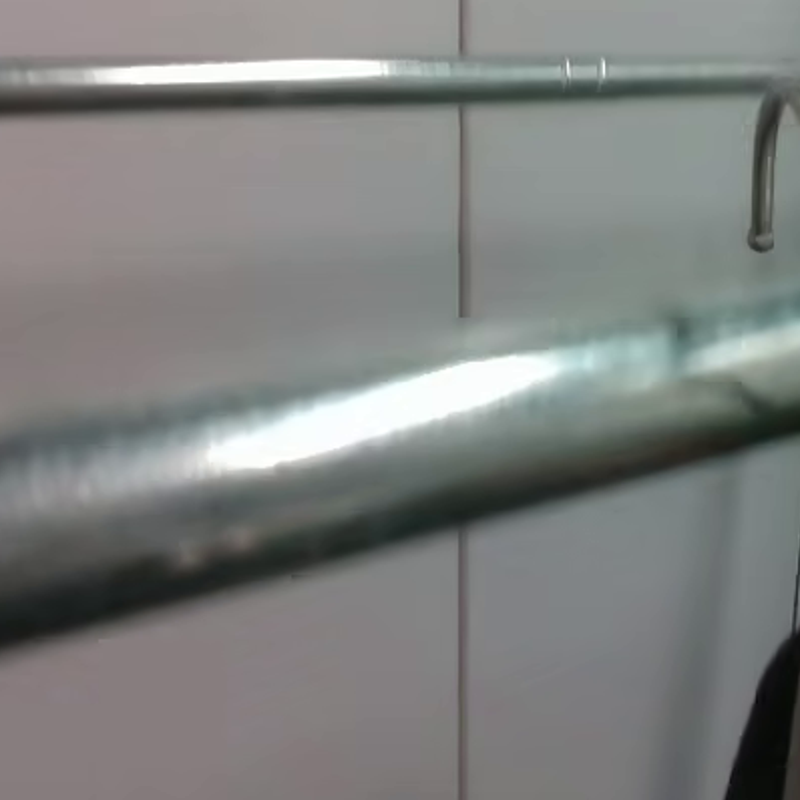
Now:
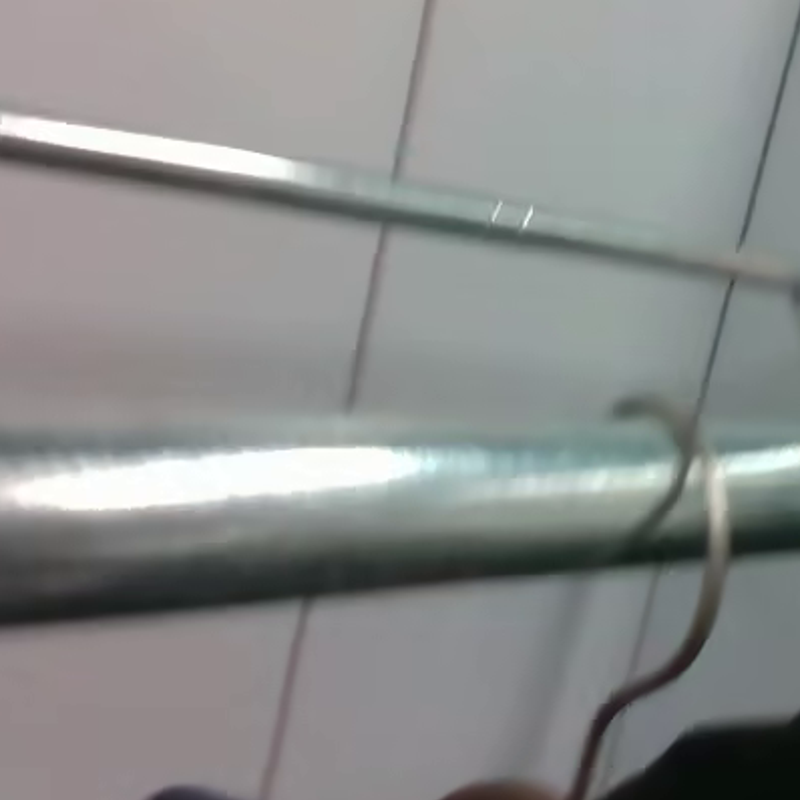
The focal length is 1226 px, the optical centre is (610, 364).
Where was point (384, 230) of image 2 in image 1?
[462, 110]
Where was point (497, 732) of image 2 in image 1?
[681, 594]
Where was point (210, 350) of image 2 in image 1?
[314, 270]
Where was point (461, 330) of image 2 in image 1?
[564, 202]
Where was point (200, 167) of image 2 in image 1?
[242, 83]
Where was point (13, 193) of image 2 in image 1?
[81, 148]
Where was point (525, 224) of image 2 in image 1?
[602, 78]
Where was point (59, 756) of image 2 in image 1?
[260, 685]
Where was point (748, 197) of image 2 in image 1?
out of view
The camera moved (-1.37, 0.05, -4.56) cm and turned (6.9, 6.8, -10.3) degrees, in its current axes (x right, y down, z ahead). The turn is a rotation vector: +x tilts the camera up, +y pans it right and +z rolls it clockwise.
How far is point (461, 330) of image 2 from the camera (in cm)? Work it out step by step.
Match in image 1: (564, 202)
Lens distortion: small
Without the rotation = (564, 202) rotated by (-6.9, -6.8, 10.3) degrees = (435, 330)
Shift in x = 435 - 461 = -26 px
Pixels from centre = 435 - 610 = -175 px
Depth = (focal length * move right - pixels from centre * move ahead) / shift = (1226 * (-1.37) - (-175) * (-4.56)) / (-26) = (-1679.62 - 798) / (-26) = -2477.62 / (-26) = 95.3 cm
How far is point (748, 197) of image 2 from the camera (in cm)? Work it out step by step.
Match in image 1: out of view, so can't triangulate
Estimated depth: about 112.7 cm
